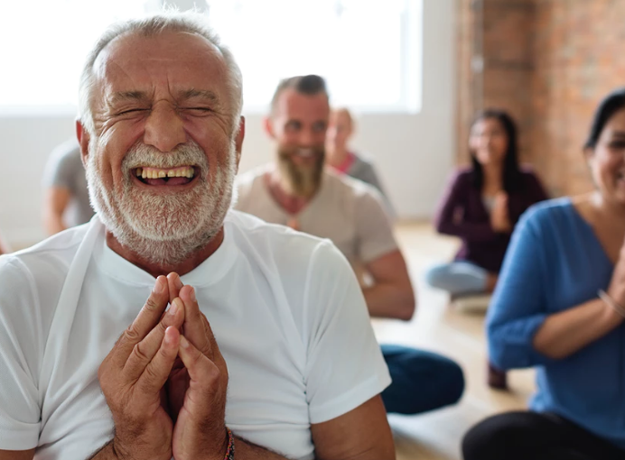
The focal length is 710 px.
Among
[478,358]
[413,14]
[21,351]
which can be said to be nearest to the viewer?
[21,351]

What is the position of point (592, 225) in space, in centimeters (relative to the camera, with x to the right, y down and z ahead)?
(79, -1, 202)

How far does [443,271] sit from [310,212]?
2205 mm

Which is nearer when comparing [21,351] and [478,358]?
[21,351]

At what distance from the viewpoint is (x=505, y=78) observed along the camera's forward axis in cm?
791

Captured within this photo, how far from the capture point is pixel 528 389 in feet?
10.4

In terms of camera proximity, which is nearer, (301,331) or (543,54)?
(301,331)

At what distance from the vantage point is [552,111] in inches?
303

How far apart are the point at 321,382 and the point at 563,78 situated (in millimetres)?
7068

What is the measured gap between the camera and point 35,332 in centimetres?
115

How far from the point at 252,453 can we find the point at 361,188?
5.06ft

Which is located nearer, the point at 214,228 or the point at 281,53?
the point at 214,228

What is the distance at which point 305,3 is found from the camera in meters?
7.75

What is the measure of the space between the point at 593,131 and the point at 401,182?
6199mm

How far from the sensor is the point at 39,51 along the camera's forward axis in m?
6.79

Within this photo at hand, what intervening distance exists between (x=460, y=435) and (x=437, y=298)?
2070 millimetres

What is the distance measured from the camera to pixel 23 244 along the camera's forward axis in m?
6.81

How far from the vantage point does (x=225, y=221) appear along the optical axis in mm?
1400

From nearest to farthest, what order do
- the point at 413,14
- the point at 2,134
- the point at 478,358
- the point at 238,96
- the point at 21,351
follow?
the point at 21,351 → the point at 238,96 → the point at 478,358 → the point at 2,134 → the point at 413,14

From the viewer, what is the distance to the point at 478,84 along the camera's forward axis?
314 inches

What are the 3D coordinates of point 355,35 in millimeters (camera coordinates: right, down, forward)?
(486, -2207, 7993)

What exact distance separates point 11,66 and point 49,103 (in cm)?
48

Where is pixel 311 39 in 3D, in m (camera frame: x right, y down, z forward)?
(-0.02, -2.14, 7.87)
